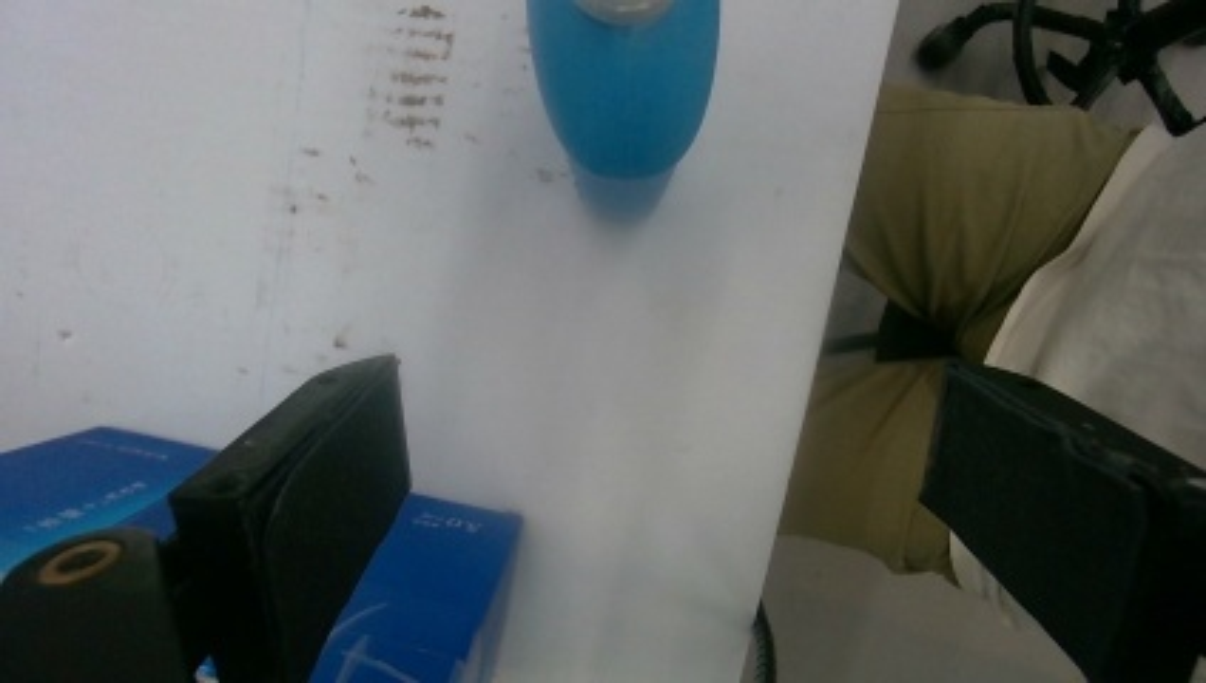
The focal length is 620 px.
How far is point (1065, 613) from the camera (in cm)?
7.1
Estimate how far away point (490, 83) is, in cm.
32.3
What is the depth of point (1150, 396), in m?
0.323
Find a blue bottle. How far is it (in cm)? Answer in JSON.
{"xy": [621, 49], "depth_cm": 15.3}
